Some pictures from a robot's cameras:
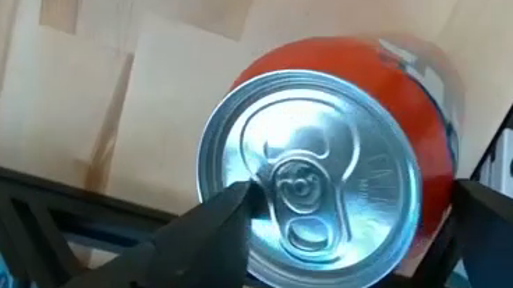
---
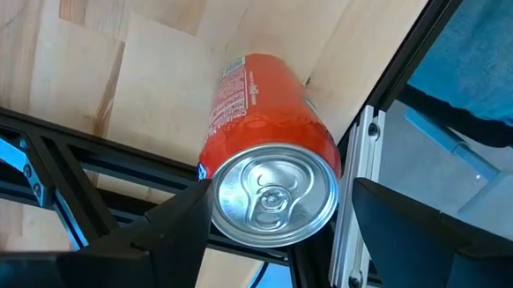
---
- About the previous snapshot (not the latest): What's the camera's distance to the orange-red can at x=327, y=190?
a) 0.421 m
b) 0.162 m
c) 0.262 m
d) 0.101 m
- d)
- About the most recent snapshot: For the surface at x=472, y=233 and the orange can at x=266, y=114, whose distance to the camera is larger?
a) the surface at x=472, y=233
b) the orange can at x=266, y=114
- b)
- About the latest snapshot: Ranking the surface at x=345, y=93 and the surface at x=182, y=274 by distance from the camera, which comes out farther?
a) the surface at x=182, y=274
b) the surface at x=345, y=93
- b)
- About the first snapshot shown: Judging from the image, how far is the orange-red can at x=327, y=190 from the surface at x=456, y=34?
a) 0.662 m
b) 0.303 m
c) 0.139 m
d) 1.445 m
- c)
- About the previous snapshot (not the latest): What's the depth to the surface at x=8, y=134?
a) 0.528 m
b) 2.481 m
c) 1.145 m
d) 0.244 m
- d)
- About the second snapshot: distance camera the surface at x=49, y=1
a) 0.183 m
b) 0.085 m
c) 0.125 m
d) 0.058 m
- a)
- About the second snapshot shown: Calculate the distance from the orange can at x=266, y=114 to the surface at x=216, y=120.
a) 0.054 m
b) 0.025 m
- b)
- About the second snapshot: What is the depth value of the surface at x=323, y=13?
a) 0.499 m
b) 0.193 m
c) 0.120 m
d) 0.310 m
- b)
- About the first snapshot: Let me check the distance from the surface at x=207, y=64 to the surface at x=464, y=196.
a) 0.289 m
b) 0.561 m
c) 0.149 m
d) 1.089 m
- c)
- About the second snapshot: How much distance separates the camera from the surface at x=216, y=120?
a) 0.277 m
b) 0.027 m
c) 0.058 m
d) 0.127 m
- d)
